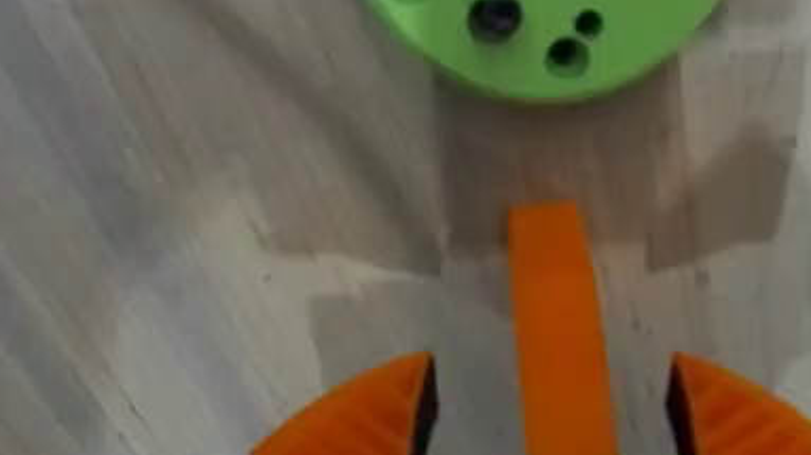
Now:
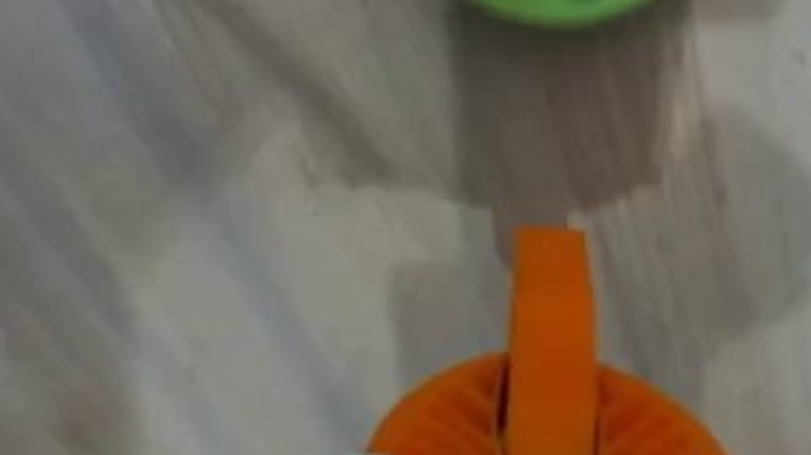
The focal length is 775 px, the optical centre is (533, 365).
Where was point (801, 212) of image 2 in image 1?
[785, 302]
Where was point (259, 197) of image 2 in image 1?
[204, 256]
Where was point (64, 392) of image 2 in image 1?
out of view
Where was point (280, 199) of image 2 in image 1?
[228, 259]
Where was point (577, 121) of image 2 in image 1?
[555, 197]
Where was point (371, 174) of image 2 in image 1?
[329, 239]
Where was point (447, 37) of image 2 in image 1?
[420, 101]
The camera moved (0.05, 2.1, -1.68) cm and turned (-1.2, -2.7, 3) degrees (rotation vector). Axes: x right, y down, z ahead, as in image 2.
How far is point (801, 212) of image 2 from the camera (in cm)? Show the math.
Same point in image 1: (785, 302)
Lens distortion: small
Without the rotation = (785, 302) rotated by (1.2, 2.7, -3) degrees = (822, 270)
Parallax in y = 270 - 212 = 58 px
Pixels from centre = 270 - 365 = -95 px
Depth = (focal length * move down - pixels from centre * move ahead) / parallax = (775 * 2.1 - (-95) * (-1.68)) / 58 = (1627.5 - 159.6) / 58 = 1467.9 / 58 = 25.3 cm
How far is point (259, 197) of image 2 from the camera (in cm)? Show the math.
Same point in image 1: (204, 256)
Lens distortion: small
Without the rotation = (204, 256) rotated by (1.2, 2.7, -3) degrees = (240, 258)
Parallax in y = 258 - 197 = 61 px
Pixels from centre = 258 - 365 = -107 px
Depth = (focal length * move down - pixels from centre * move ahead) / parallax = (775 * 2.1 - (-107) * (-1.68)) / 61 = (1627.5 - 179.76) / 61 = 1447.74 / 61 = 23.7 cm
